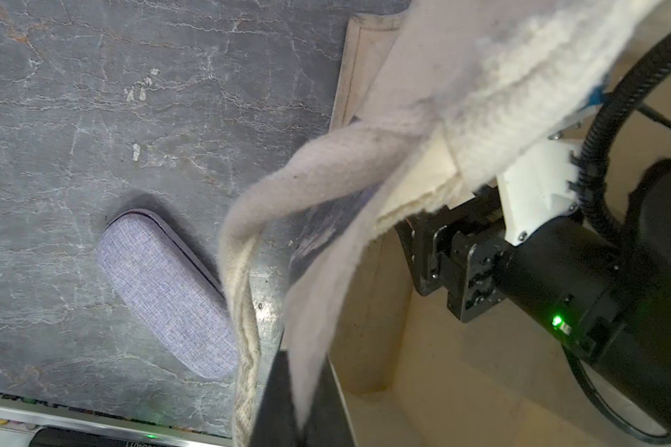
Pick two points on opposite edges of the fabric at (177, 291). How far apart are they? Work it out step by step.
Actual span ~ 6.7 cm
Edges: (142, 322), (204, 268)
Apparent span = sqrt((204 - 142)**2 + (322 - 268)**2) = 82 px
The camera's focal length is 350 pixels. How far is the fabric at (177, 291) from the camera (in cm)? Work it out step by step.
Distance from the camera = focal length * actual span / apparent span = 350 * 6.7 / 82 = 28.6 cm
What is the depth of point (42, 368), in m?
0.31
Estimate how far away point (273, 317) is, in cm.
34.2
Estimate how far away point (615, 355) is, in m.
0.15
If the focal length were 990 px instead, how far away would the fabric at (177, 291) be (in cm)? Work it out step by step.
Distance from the camera = focal length * actual span / apparent span = 990 * 6.7 / 82 = 80.9 cm
